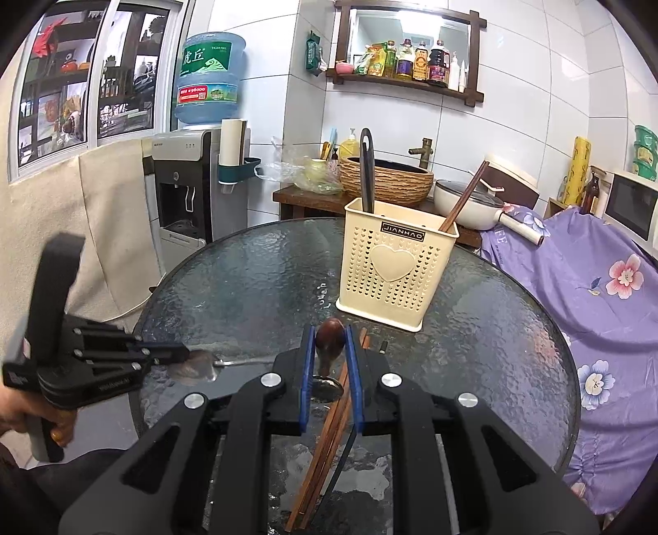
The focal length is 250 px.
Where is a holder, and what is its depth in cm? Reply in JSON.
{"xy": [396, 253], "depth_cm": 30.6}
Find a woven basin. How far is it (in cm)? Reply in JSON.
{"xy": [401, 184], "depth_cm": 83.2}
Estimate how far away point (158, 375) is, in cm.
23.1
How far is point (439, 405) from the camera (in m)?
0.07
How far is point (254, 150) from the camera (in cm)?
95.9
